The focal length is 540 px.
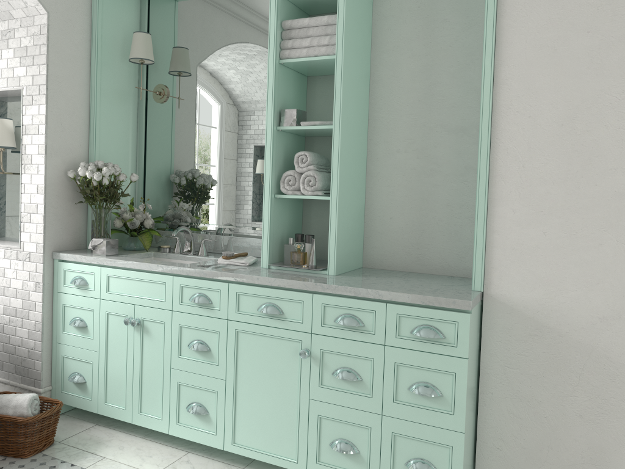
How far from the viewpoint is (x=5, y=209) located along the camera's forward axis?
410 centimetres

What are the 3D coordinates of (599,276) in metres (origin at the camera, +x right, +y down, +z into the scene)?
(1.34, 0.31, 2.54)

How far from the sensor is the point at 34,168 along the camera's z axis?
3677 mm

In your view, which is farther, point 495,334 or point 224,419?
point 224,419

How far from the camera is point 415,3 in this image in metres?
3.32

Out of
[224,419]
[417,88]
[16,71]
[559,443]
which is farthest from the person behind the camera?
[16,71]

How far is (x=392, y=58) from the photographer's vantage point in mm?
3392

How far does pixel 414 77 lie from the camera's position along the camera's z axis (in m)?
3.33

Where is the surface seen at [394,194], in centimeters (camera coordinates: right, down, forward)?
(52, -11, 340)

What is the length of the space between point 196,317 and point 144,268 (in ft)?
1.55

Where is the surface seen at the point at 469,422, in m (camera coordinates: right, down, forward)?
(0.77, 1.03, 2.64)

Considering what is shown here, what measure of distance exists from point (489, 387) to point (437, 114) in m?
1.58

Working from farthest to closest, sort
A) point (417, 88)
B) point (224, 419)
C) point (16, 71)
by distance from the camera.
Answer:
point (16, 71) > point (417, 88) > point (224, 419)

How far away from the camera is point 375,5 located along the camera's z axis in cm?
344

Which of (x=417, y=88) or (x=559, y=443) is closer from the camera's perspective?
(x=559, y=443)

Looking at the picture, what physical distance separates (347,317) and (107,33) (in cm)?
279

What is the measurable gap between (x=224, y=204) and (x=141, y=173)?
821mm

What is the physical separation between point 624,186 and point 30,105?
3620 mm

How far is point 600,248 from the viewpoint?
8.31 ft

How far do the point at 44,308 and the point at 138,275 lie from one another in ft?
2.74

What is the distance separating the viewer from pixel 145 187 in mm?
4288

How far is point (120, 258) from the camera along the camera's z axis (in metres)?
3.54

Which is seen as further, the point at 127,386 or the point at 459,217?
the point at 127,386
